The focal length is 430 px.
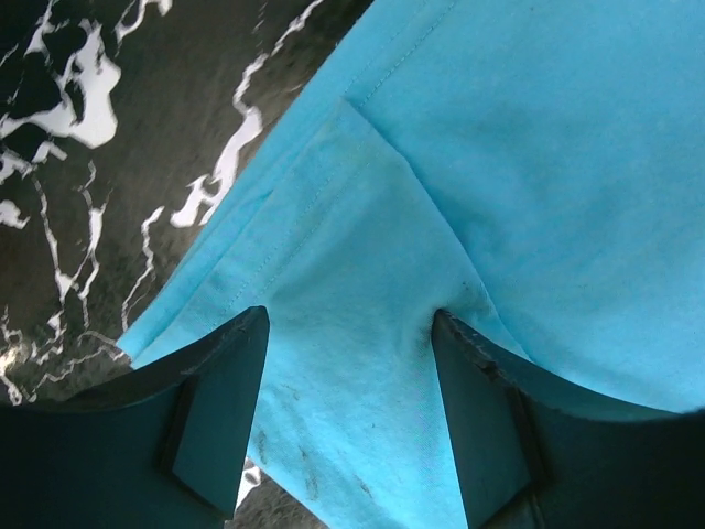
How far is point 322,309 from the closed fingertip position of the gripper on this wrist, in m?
0.011

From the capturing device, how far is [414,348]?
0.152m

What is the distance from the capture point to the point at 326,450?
17.0 cm

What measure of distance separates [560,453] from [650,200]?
0.327 ft

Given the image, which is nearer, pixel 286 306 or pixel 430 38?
pixel 430 38

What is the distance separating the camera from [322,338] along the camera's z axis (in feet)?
0.514

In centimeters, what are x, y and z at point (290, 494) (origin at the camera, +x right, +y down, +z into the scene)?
(-2.7, 9.6, 18.1)

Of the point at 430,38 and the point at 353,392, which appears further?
the point at 353,392

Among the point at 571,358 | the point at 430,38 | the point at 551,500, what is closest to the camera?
the point at 551,500

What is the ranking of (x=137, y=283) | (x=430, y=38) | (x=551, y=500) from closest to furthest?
(x=551, y=500)
(x=430, y=38)
(x=137, y=283)

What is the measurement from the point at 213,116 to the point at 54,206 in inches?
3.04

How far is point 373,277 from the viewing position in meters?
0.147

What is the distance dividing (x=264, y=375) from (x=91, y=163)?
0.102 metres

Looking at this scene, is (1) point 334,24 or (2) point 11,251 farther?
(2) point 11,251

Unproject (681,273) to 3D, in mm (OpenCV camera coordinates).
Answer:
(101, 2, 131)

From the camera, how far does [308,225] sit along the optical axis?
5.71 inches

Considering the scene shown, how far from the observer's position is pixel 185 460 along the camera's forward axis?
0.265 feet

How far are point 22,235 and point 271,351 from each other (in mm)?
113

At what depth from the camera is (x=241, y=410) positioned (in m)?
0.120

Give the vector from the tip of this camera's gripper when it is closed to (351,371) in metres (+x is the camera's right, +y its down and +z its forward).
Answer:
(0.001, 0.019, 0.009)

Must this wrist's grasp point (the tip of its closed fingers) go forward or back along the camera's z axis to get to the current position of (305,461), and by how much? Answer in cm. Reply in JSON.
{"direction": "forward", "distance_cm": 2.4}

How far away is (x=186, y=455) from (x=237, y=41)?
12.1 centimetres

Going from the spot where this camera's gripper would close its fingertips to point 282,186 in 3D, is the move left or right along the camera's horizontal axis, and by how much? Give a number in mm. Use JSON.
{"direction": "left", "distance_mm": 22}

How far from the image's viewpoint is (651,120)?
12.1 centimetres

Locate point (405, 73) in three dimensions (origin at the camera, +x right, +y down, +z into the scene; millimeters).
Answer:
(16, -58, 128)

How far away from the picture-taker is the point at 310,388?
164 millimetres

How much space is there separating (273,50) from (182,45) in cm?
3.1
